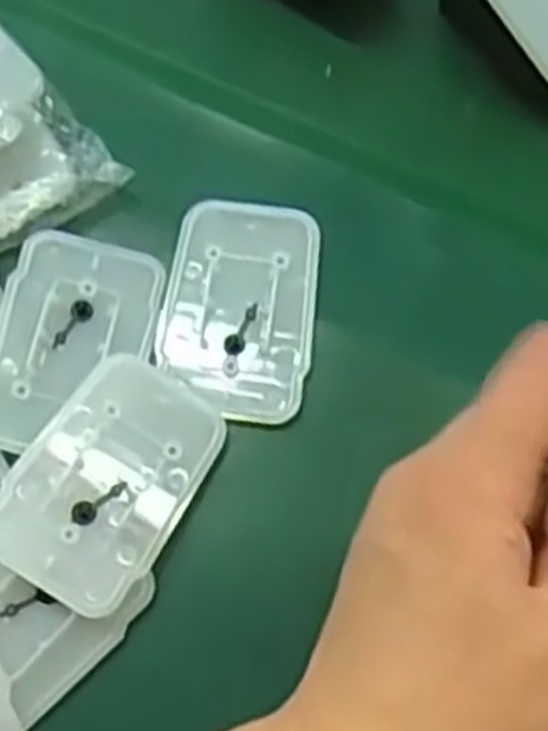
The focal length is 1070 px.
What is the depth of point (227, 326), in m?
0.318
